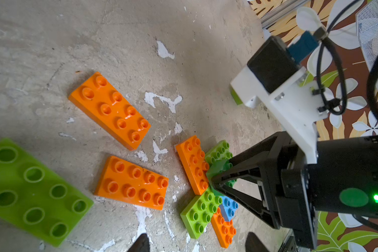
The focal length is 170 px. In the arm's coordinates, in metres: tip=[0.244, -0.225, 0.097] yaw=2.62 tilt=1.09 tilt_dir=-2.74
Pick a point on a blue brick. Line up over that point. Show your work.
Blue brick: at (229, 207)
Going straight down, the gripper lands at: (124, 229)
Offset right in the image ≈ 0.146 m
Offset up in the image ≈ 0.016 m
Image right, in the arm's axes = (cos(yaw), sin(yaw)) = (cos(2.62), sin(2.62)) = (-0.867, 0.498)
Image up, in the arm's axes = (-sin(yaw), cos(yaw)) = (-0.498, -0.867)
Move = offset right · image right + offset up · image up = 0.146 · (-0.867, 0.498) + 0.016 · (-0.498, -0.867) = (-0.135, 0.059) m
New position = tip + move = (0.244, -0.225) + (-0.135, 0.059) = (0.109, -0.166) m
Length of the move = √((-0.135)² + 0.059²) = 0.147 m
Lined up already (within 0.02 m)? 0.147 ≥ 0.02, so no
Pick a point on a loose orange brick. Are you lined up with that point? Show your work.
Loose orange brick: at (131, 181)
Going straight down, the gripper lands at: (124, 229)
Offset right in the image ≈ -0.004 m
Offset up in the image ≈ 0.038 m
Image right, in the arm's axes = (cos(yaw), sin(yaw)) = (cos(2.62), sin(2.62)) = (-0.867, 0.498)
Image up, in the arm's axes = (-sin(yaw), cos(yaw)) = (-0.498, -0.867)
Move = offset right · image right + offset up · image up = -0.004 · (-0.867, 0.498) + 0.038 · (-0.498, -0.867) = (-0.015, -0.035) m
New position = tip + move = (0.244, -0.225) + (-0.015, -0.035) = (0.229, -0.260) m
Length of the move = √((-0.015)² + (-0.035)²) = 0.038 m
Lined up (within 0.02 m)? 0.038 ≥ 0.02, so no
